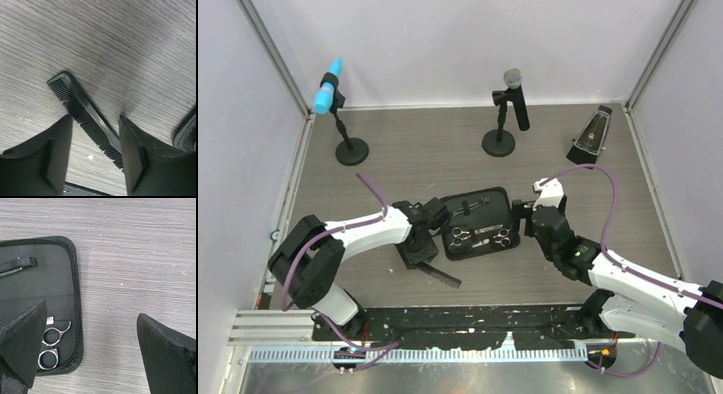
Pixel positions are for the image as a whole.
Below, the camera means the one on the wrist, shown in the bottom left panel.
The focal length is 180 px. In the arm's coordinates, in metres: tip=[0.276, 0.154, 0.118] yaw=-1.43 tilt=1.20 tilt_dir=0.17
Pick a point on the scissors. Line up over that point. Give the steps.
Scissors: pixel (51, 341)
Spot straight below the gripper: (96, 331)
Offset right in the image ≈ -0.061 m
Offset up in the image ≈ -0.013 m
Image right, in the arm's axes = (cos(yaw), sin(yaw)) = (cos(-1.43), sin(-1.43)) = (0.140, -0.990)
Image up, in the arm's axes = (-sin(yaw), cos(yaw)) = (0.990, 0.140)
Move = offset right * image right + offset up * image up = -0.061 * (0.140, -0.990) + (-0.013) * (0.990, 0.140) = (-0.021, 0.059) m
Target = tip + move = (0.276, 0.154) + (-0.021, 0.059) = (0.255, 0.213) m
Length of the move = sqrt((-0.021)^2 + 0.059^2) = 0.063 m
Lined up before moving (within 0.02 m)? 0.063 >= 0.02, so no
